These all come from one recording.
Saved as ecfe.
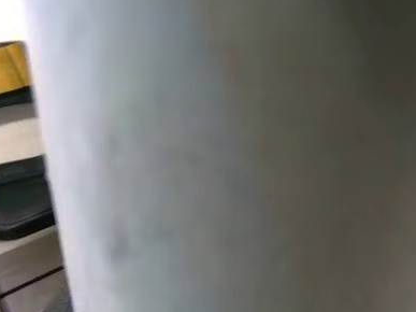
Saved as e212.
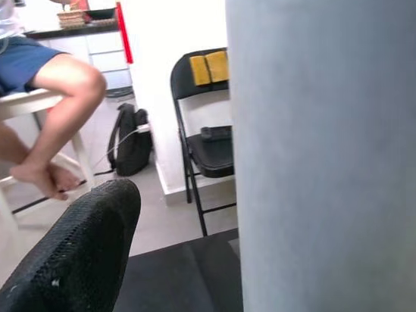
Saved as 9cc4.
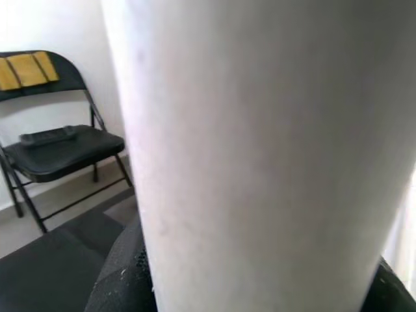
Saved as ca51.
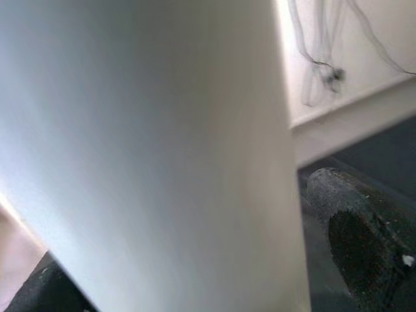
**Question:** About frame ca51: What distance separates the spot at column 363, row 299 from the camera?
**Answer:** Seen from the camera, the spot at column 363, row 299 lies at a depth of 6.7 cm.

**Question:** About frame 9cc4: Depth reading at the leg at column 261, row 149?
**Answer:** From where the picture was taken, the leg at column 261, row 149 is about 4.7 cm away.

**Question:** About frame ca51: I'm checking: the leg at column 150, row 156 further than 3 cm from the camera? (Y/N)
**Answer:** Y.

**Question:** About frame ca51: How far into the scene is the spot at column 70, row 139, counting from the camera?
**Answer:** From the look of it, the spot at column 70, row 139 is 3.9 cm from the camera.

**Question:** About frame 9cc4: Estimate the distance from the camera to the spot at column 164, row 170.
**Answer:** The range from the camera to the spot at column 164, row 170 is 5.2 cm.

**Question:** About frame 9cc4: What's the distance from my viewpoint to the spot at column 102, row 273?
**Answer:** The image puts the spot at column 102, row 273 at a depth of 6.0 cm.

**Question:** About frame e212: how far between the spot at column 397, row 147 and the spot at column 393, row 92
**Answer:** Going straight from the spot at column 397, row 147 to the spot at column 393, row 92 covers 0.8 cm.

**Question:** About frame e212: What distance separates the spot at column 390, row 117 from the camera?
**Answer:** Measured from the camera, the spot at column 390, row 117 is 4.1 cm away.

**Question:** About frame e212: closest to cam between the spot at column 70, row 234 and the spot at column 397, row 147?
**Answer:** Comparing the spot at column 70, row 234 with the spot at column 397, row 147, the nearer to the camera is the spot at column 397, row 147.

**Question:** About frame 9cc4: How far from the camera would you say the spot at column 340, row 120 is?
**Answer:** The spot at column 340, row 120 sits 4.5 cm from the camera.

